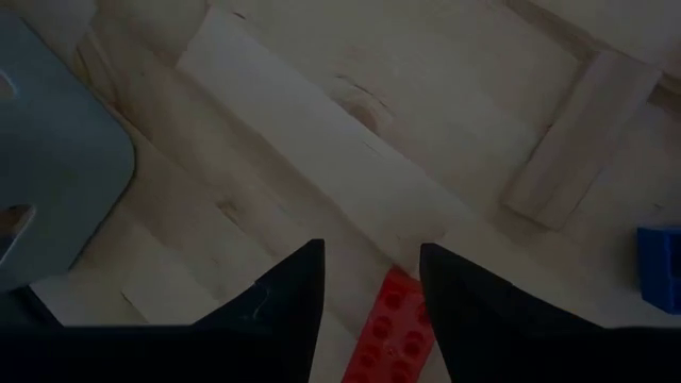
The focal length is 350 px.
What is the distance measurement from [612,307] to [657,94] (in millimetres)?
96

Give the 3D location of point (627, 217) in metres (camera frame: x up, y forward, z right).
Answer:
(-0.011, 0.151, 0.125)

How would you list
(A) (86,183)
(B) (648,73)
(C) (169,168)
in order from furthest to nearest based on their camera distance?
(C) (169,168) > (A) (86,183) > (B) (648,73)

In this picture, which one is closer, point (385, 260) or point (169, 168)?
point (385, 260)

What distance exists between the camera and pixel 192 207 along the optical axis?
0.702ft

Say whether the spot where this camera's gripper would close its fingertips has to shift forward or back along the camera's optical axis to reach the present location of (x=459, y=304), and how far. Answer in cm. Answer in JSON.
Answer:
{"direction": "back", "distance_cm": 3.2}

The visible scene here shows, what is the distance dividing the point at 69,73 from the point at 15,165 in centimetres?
11.0

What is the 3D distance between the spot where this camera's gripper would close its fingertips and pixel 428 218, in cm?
7.4

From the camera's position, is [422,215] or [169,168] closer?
[422,215]

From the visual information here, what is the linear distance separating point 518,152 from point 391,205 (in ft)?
0.217

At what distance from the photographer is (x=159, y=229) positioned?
0.221 meters

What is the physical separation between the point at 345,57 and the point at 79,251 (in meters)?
0.218

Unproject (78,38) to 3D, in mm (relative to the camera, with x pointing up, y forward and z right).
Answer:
(107, 238, -184)

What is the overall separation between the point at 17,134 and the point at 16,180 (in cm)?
2.1

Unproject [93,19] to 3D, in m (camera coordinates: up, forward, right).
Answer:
(0.119, 0.234, -0.171)

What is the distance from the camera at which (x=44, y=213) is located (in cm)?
18.4

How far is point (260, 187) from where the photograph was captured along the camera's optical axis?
0.201 m

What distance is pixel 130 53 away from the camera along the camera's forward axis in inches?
8.90

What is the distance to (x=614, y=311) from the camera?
0.501 ft

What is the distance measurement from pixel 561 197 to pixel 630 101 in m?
0.047

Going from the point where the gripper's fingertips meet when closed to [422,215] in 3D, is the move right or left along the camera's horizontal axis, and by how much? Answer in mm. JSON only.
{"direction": "right", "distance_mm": 30}

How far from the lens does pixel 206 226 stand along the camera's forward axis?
21.1 cm

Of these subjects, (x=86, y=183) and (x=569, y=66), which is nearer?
(x=569, y=66)

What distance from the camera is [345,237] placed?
187mm

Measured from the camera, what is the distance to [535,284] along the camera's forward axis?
162 millimetres

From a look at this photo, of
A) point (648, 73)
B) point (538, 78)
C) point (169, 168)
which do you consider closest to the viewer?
point (648, 73)

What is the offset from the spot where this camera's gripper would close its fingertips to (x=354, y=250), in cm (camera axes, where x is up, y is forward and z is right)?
(-1.2, 7.7, -0.4)
